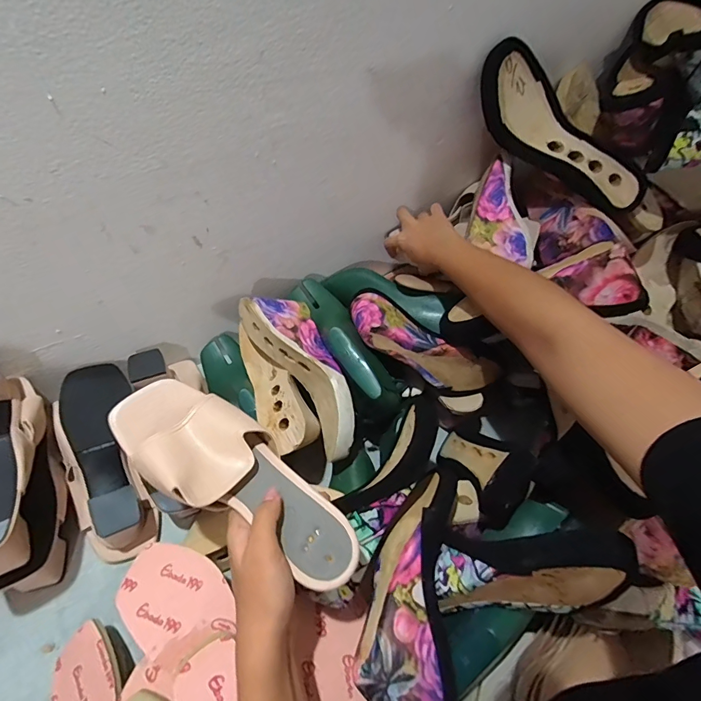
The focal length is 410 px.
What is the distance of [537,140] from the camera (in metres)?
0.517

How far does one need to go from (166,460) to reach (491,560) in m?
0.277

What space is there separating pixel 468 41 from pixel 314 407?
478mm

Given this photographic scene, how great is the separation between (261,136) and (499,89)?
11.66 inches

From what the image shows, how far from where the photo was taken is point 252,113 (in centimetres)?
42.2

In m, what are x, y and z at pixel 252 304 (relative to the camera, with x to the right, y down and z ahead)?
(-0.125, -0.059, 0.524)

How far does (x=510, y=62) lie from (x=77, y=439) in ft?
2.269

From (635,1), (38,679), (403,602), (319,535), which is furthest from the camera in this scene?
(635,1)

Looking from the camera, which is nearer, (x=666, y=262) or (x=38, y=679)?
(x=38, y=679)

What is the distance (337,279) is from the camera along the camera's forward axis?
64.8 centimetres

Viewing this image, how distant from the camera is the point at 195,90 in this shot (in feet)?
1.260

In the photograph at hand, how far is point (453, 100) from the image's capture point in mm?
530

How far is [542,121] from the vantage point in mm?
520

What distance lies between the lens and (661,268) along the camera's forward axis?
0.601 metres

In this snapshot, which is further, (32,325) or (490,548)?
(32,325)

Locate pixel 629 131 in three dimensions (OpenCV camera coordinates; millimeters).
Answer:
(313, -246, 462)

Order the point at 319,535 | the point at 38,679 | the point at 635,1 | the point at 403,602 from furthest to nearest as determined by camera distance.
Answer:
the point at 635,1, the point at 38,679, the point at 403,602, the point at 319,535

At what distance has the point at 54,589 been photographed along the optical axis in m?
0.485

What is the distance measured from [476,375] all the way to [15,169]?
0.541 metres

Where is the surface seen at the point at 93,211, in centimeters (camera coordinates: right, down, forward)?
(-26.3, -14.2, 42.1)

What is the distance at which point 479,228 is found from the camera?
20.95 inches

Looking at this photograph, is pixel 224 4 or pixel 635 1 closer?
pixel 224 4

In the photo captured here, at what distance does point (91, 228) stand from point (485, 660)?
1.837 ft
